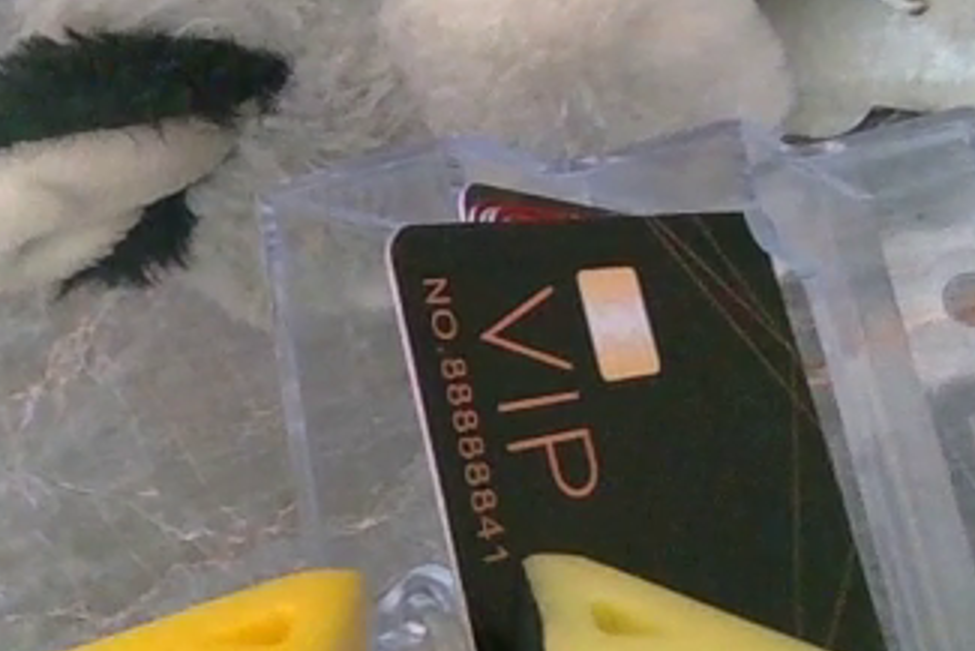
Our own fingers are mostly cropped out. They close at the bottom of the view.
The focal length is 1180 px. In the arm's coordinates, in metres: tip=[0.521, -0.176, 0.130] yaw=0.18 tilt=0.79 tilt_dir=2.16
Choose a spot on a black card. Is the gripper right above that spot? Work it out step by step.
Black card: at (610, 376)
Spot straight below the gripper: (426, 622)
Gap right in the picture ≈ 0.013 m
Gap up in the picture ≈ 0.019 m
Picture right, in the arm's axes = (cos(yaw), sin(yaw)) = (cos(0.18), sin(0.18)) = (0.984, 0.179)
Picture up, in the arm's axes = (-sin(yaw), cos(yaw)) = (-0.179, 0.984)
Move = gap right × picture right + gap up × picture up = 0.013 × (0.984, 0.179) + 0.019 × (-0.179, 0.984) = (0.009, 0.021) m
Target = tip + move = (0.521, -0.176) + (0.009, 0.021) = (0.530, -0.155) m
Distance to move = √(0.009² + 0.021²) = 0.023 m
Lined up (within 0.02 m)? 0.023 ≥ 0.02, so no
